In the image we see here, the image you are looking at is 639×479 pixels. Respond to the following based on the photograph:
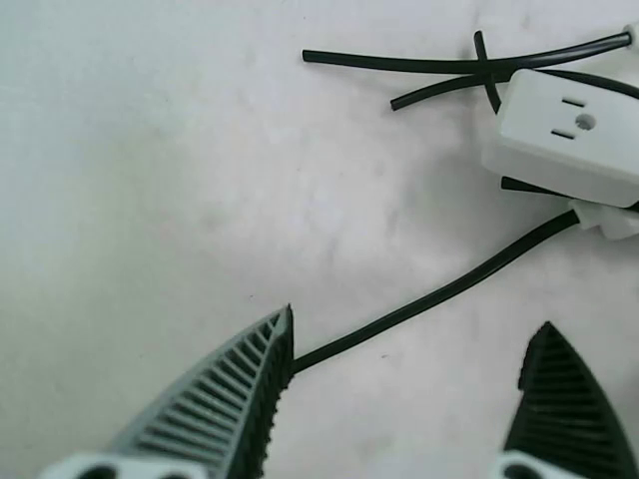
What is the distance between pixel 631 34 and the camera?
6.63 inches

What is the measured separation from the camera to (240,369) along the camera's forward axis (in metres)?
0.099

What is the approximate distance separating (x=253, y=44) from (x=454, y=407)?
0.172 meters

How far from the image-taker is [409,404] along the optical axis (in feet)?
0.541

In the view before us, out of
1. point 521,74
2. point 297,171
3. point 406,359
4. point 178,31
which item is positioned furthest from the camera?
point 178,31

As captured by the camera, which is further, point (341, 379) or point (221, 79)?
point (221, 79)

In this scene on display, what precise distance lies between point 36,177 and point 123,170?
43mm

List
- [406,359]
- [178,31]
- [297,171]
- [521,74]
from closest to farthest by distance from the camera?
1. [521,74]
2. [406,359]
3. [297,171]
4. [178,31]

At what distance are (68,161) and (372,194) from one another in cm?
13.8

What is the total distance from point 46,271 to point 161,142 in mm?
75

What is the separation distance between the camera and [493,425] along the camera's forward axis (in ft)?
0.524

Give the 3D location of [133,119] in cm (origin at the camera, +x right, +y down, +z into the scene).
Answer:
(-8.4, -5.4, 20.4)

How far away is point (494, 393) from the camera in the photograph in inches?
6.36

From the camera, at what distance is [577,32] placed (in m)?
0.181

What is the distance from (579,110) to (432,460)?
12.7cm

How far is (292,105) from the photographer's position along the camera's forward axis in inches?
7.63

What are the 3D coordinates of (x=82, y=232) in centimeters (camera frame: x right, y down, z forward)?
(-10.3, -0.3, 19.8)

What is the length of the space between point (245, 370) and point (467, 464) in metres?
0.103

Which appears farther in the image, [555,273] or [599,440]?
[555,273]

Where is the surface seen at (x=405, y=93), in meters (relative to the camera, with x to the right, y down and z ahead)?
(0.036, -0.061, 0.187)

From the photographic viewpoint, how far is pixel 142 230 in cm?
19.4

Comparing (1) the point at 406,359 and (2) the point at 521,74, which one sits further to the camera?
(1) the point at 406,359

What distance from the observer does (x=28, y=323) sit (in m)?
0.193
